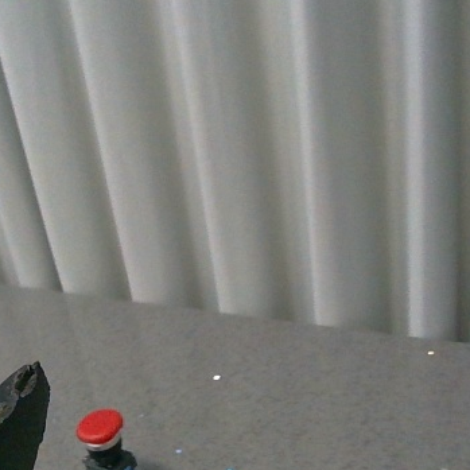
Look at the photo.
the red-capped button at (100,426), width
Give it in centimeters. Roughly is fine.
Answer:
4 cm
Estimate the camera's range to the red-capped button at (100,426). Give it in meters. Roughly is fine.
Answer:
0.43 m
